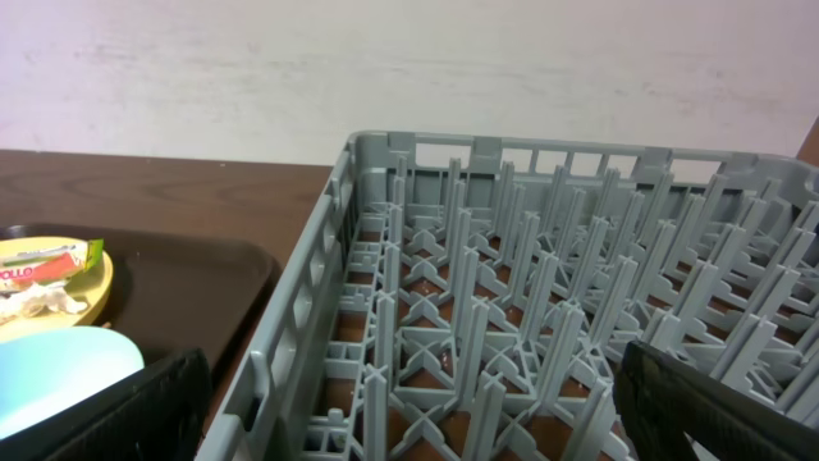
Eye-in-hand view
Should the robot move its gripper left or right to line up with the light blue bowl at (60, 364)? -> left
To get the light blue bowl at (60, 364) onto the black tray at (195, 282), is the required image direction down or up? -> up
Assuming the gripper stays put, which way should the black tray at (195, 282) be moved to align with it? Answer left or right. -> right
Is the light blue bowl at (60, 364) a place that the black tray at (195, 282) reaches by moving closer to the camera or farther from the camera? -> closer
